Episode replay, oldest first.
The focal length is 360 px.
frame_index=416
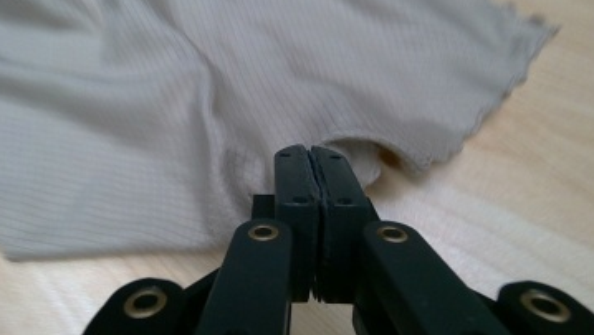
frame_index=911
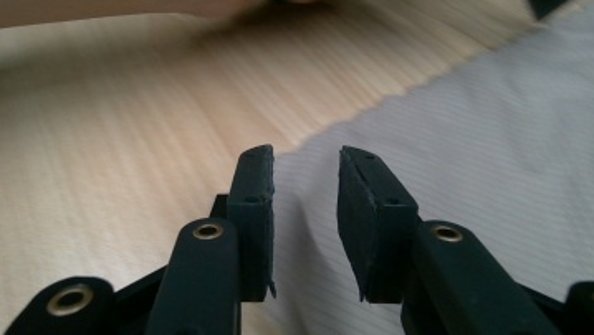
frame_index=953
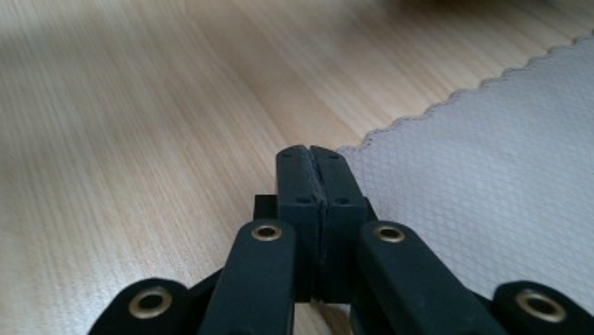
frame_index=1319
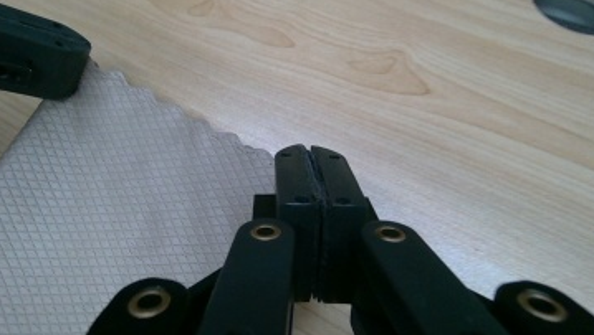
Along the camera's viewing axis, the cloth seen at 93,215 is 13.0 cm out.
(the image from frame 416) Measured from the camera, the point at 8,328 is 11.0 cm away.
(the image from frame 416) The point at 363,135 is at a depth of 11.9 cm.
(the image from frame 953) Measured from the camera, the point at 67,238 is 10.9 cm away.
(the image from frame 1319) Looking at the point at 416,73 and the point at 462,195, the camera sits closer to the point at 462,195.
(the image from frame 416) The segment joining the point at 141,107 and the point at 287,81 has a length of 5.7 cm.
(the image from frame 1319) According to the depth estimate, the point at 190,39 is 18.1 cm from the camera.
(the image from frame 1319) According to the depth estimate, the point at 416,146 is 14.8 cm from the camera.
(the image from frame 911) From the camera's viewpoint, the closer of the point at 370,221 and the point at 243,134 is the point at 370,221.
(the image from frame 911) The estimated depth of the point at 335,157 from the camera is 14.7 cm.
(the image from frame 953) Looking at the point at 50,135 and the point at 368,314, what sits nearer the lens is the point at 368,314.
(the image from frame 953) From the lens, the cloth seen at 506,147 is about 13.5 cm away.
